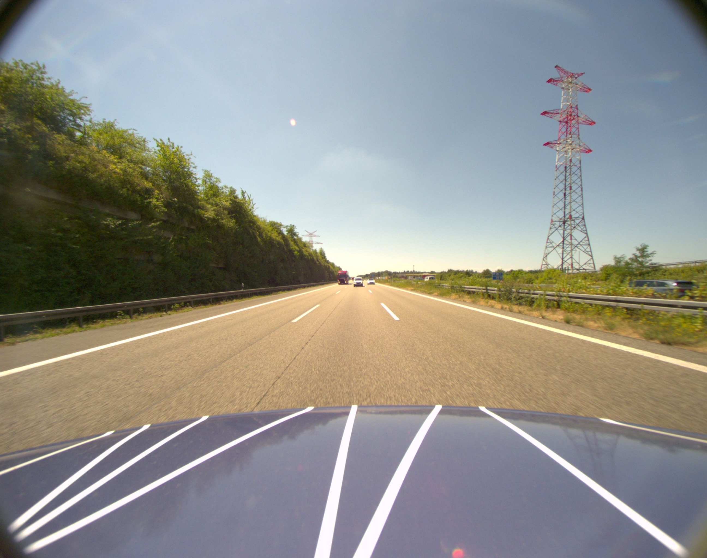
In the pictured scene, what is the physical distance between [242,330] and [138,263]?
11923 millimetres

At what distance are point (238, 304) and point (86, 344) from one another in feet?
35.0

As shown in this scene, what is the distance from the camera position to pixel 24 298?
9125mm

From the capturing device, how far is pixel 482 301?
15.8m

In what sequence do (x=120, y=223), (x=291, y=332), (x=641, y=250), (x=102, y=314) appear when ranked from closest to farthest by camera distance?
(x=291, y=332) < (x=102, y=314) < (x=120, y=223) < (x=641, y=250)

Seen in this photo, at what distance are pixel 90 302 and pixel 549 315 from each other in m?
19.8

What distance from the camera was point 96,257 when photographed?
11988 mm

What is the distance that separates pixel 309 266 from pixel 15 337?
5834 cm

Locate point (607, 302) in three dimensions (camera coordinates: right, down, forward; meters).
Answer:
(7.88, 0.63, 7.74)

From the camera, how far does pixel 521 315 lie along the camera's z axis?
9.82m

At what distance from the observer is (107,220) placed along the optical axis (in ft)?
41.6

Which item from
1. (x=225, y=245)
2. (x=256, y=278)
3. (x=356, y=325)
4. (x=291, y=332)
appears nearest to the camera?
(x=291, y=332)

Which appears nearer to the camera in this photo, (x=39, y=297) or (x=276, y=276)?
(x=39, y=297)

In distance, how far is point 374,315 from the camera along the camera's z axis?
10.9 m

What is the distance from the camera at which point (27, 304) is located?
891cm

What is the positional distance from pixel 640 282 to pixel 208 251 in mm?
50527

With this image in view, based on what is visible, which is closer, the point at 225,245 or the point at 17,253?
the point at 17,253

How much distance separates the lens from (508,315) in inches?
392

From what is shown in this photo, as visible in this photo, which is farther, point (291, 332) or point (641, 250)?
point (641, 250)

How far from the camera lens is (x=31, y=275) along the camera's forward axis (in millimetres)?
9452

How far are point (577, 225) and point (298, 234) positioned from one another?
8092 cm

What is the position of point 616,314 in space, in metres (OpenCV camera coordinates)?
(8.11, 1.02, 7.69)

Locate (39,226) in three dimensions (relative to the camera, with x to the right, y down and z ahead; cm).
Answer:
(-1344, -237, 1059)
